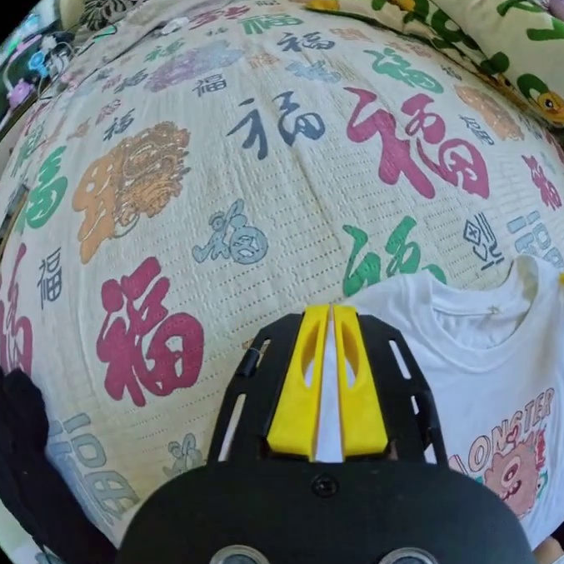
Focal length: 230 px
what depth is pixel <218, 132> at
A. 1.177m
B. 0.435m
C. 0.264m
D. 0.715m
C
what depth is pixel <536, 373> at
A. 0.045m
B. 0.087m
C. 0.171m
C
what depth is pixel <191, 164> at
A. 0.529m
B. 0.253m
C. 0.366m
B
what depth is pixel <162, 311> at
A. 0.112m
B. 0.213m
B
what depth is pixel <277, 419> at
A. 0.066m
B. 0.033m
A
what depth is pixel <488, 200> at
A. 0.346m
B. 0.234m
B
